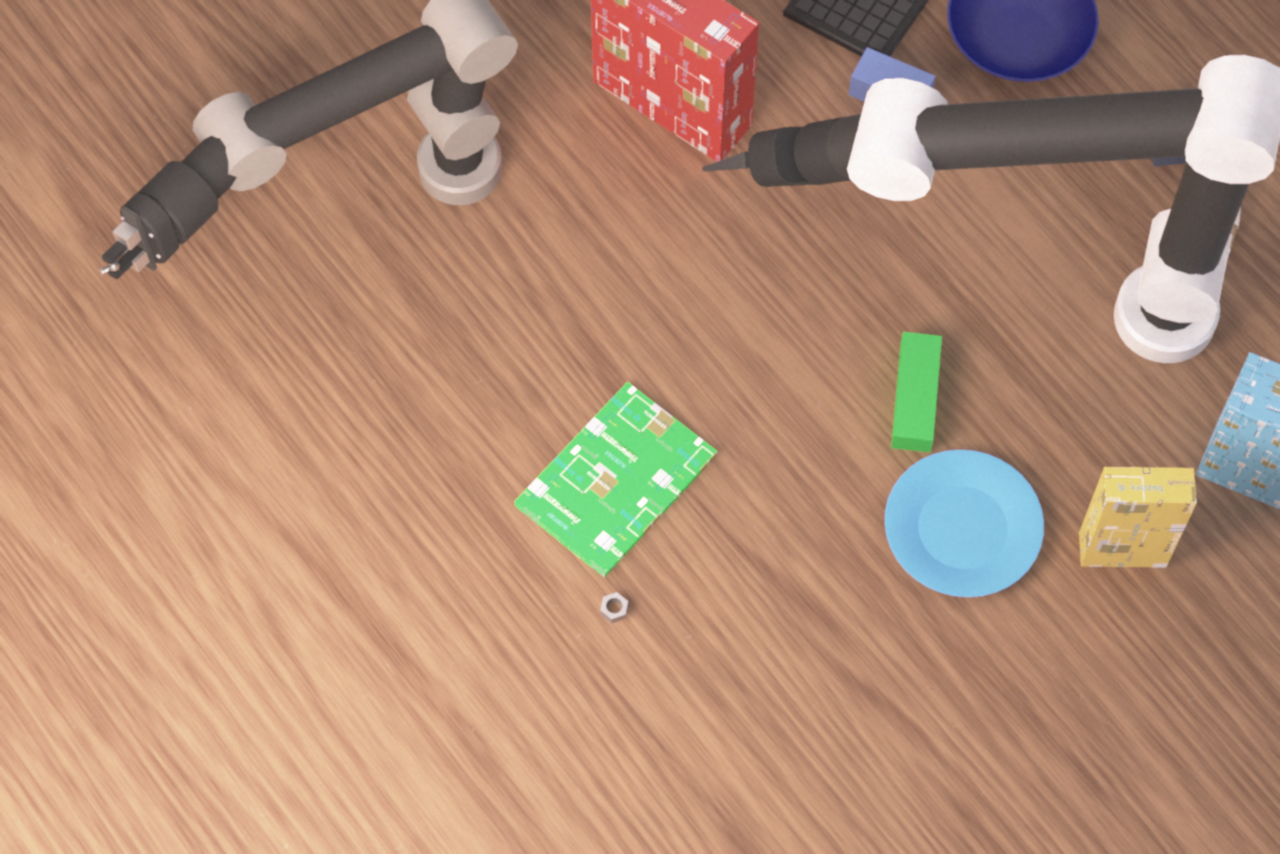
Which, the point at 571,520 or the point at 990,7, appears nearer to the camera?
the point at 571,520

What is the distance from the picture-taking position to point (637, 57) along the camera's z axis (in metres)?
2.95

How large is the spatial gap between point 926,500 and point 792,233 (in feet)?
1.13

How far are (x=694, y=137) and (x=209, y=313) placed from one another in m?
0.56

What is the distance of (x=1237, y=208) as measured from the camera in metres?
2.67

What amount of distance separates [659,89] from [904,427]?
0.46m

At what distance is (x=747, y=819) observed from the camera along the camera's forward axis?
2719 millimetres

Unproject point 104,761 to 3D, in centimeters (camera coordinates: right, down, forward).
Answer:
(-53.5, 33.4, 274.4)

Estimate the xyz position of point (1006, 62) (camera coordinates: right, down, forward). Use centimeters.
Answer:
(41.0, -40.8, 307.2)

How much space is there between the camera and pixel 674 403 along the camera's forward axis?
290.5 centimetres

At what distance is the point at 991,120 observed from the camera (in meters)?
2.62

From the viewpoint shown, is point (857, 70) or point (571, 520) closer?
point (571, 520)

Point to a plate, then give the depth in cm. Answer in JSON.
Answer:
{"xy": [964, 523], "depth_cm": 284.4}

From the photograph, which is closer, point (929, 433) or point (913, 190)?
point (913, 190)

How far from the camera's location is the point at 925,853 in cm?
270.4

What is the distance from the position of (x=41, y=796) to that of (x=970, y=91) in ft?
4.14

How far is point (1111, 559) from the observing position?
9.215 ft

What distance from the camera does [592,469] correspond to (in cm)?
286.3
